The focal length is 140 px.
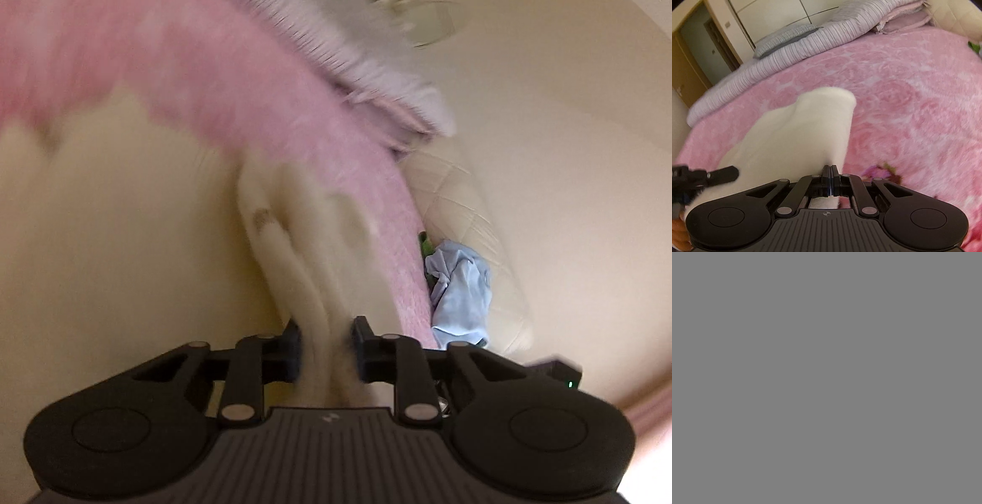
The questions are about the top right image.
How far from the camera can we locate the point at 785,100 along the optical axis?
43.9 centimetres

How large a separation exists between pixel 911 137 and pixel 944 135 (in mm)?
56

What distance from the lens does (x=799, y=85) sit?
1.566 ft

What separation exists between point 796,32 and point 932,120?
2.639 ft

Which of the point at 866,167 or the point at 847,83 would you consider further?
the point at 847,83

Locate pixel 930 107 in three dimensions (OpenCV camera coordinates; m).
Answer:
(0.185, -0.048, 0.209)

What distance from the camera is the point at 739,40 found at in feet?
4.93

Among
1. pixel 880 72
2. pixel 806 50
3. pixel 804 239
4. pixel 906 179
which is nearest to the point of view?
pixel 804 239

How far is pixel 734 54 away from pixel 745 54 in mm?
190

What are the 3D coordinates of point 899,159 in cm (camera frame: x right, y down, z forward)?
(9.6, 3.3, 17.4)

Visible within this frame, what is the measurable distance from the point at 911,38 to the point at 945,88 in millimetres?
436

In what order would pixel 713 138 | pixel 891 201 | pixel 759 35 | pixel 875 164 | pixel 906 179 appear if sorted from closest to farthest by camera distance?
pixel 891 201 < pixel 906 179 < pixel 875 164 < pixel 713 138 < pixel 759 35

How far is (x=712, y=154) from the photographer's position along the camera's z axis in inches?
15.78

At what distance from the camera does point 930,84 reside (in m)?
0.25

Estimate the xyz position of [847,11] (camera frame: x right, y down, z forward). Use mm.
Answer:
(133, -799, 685)

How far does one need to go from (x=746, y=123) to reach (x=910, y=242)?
51.7 cm

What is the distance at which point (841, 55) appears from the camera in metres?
0.53

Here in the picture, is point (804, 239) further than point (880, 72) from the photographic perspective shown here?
No

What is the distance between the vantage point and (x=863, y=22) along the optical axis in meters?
0.53

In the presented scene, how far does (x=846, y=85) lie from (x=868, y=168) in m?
0.25

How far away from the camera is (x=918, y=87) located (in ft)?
0.84

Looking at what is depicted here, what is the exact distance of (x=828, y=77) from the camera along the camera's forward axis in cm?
43.1

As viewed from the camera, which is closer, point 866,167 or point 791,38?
point 866,167
